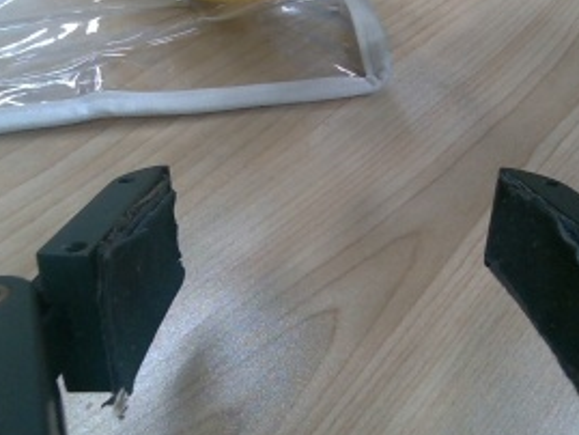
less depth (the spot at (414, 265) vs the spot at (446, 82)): The spot at (414, 265)
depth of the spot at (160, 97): 0.168 m
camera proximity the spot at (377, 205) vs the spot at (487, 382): The spot at (487, 382)
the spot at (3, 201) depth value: 0.151 m
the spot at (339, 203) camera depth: 0.159 m
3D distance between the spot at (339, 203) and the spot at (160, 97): 0.074 m
